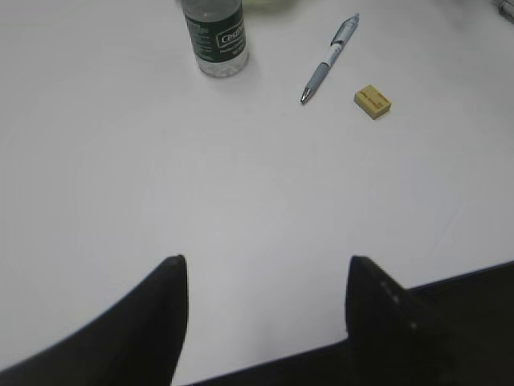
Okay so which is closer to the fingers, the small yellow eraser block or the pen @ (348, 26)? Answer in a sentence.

Of the small yellow eraser block and the pen @ (348, 26), the fingers are closer to the small yellow eraser block.

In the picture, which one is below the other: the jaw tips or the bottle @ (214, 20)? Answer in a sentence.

The jaw tips appear below the bottle @ (214, 20) in the picture.

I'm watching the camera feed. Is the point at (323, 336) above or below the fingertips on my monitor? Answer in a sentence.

In the photo, the point at (323, 336) is below the fingertips.

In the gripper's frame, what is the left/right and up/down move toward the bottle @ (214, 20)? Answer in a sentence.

It's 4.4cm to the left and 8.0cm up in the gripper's frame.

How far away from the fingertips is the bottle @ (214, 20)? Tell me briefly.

The bottle @ (214, 20) is located 31.3cm from the end effector's fingertips.

